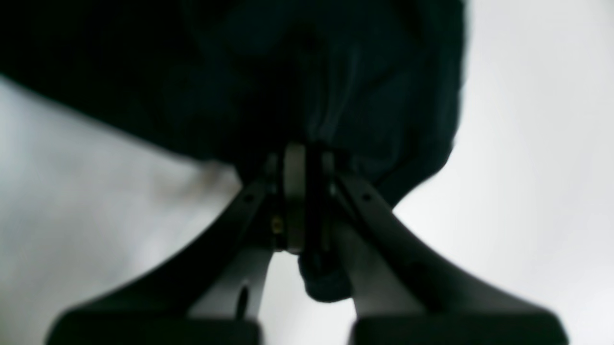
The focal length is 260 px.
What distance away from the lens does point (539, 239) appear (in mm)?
238

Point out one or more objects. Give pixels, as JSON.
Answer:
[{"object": "t-shirt", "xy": [326, 282]}]

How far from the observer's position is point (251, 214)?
76mm

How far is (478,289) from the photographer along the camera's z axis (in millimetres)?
50

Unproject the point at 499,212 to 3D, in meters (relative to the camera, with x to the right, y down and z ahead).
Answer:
(0.168, 0.035, 0.228)

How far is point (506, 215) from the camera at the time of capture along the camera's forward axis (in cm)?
23.0

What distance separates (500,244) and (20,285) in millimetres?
339

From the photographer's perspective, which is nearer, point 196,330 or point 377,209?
point 196,330

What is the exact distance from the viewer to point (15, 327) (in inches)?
5.61

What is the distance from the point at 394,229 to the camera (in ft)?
0.225

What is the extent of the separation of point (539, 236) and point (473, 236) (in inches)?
2.93

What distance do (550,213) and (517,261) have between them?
0.057 metres

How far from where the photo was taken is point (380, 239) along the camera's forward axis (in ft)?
0.211

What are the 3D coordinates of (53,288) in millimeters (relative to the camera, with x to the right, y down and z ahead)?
(-144, 66, 147)

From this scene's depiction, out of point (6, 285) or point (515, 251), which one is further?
point (515, 251)

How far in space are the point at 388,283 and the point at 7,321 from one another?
0.690 feet

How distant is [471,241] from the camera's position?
22.1 centimetres

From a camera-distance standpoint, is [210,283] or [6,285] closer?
[210,283]
